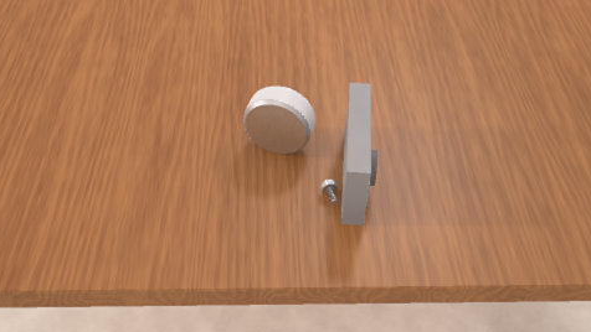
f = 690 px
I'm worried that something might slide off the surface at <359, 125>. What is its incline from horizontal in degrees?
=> 0°
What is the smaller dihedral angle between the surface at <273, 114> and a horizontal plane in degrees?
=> 90°
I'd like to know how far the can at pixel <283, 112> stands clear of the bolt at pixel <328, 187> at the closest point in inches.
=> 2 in
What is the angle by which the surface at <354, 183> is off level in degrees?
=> 90°
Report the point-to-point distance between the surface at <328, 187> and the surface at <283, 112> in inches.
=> 4 in
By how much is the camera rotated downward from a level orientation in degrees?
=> 44°
